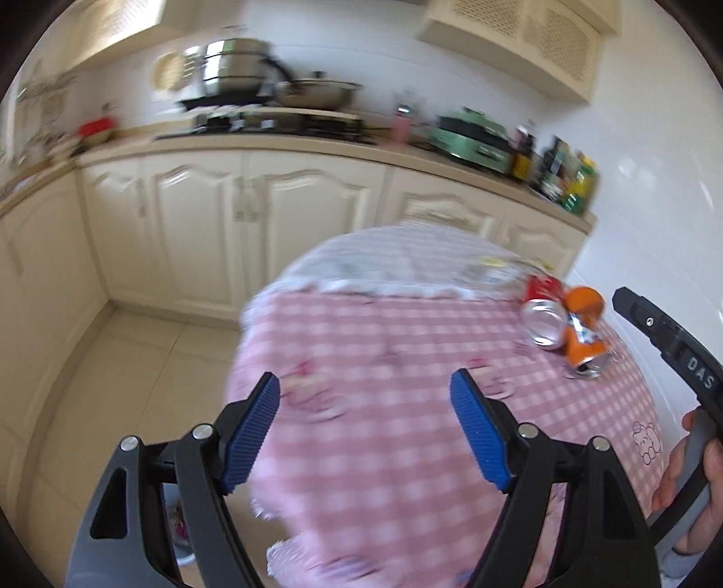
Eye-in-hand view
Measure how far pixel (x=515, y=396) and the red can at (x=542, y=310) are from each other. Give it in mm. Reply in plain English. Roughly 101 mm.
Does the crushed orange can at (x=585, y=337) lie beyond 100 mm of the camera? yes
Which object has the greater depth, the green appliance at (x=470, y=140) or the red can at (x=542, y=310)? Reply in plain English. The green appliance is farther.
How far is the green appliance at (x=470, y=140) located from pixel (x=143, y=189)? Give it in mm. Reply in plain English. roughly 1108 mm
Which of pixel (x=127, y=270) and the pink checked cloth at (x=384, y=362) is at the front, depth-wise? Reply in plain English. The pink checked cloth at (x=384, y=362) is closer to the camera.
